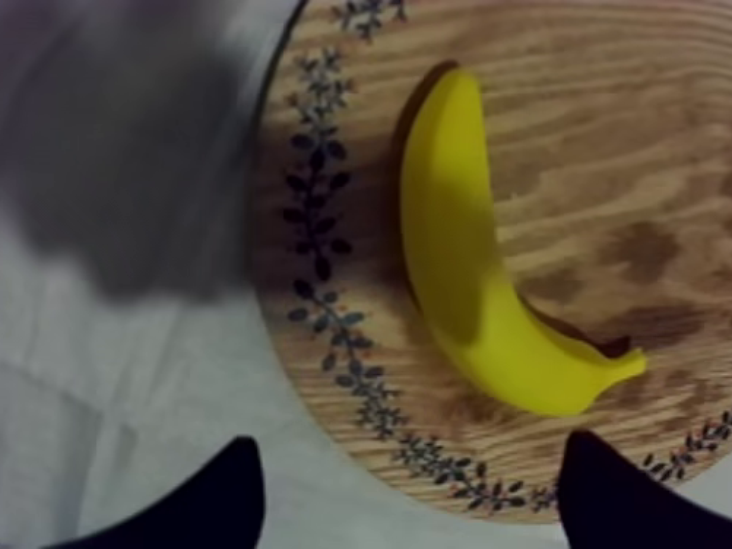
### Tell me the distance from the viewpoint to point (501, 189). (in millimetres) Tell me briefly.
Depth: 210 mm.

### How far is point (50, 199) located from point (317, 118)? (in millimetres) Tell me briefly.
About 113 mm.

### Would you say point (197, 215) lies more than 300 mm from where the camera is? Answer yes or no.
no

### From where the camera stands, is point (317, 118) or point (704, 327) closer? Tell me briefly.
That would be point (317, 118).

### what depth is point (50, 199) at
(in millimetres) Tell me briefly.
200 mm.

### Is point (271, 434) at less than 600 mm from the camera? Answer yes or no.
yes

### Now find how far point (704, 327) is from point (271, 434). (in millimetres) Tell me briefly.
The distance is about 215 mm.

